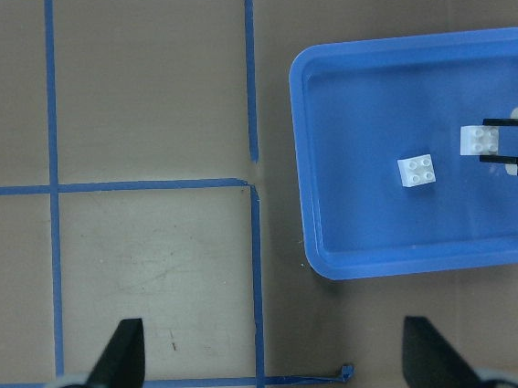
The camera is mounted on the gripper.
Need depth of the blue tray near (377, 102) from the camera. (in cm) Estimated at 50.7 cm.
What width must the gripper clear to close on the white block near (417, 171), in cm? Maybe 3.6 cm.
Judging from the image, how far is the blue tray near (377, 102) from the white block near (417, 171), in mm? I'd say 93 mm.
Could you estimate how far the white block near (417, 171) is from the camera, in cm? Looks like 48.7 cm.
